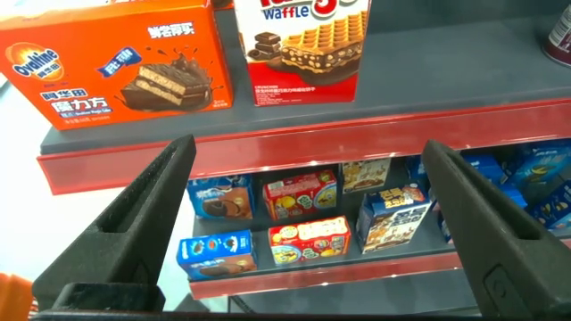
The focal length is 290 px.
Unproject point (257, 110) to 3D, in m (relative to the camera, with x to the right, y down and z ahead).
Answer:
(-0.026, -0.045, 0.256)

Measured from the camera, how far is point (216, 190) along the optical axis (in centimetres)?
54.1

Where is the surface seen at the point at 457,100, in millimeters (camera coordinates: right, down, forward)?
(149, -55, 261)

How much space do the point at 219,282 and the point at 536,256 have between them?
0.537 meters

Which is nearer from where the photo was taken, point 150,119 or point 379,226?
point 150,119

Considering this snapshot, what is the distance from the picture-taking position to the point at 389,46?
320mm

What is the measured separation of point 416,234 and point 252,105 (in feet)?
1.462

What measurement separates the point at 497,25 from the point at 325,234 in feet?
1.213

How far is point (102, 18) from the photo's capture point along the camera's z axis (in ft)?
0.628

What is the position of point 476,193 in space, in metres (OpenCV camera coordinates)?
(0.060, 0.010, 0.094)

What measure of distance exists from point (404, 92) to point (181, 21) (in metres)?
0.195

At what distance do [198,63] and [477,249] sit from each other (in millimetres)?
206

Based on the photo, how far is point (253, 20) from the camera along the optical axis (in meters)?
0.200

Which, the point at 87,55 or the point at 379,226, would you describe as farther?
the point at 379,226

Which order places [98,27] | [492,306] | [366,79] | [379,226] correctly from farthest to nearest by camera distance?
[379,226]
[366,79]
[98,27]
[492,306]

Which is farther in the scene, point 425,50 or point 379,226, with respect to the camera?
point 379,226

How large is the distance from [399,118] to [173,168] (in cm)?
19.9

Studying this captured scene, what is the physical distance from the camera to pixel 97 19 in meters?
0.192

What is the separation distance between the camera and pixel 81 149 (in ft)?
0.818

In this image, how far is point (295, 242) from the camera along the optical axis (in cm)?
50.5

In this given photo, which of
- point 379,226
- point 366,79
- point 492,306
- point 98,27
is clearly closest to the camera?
point 492,306

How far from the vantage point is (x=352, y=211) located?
58.3 centimetres

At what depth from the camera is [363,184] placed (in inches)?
22.82
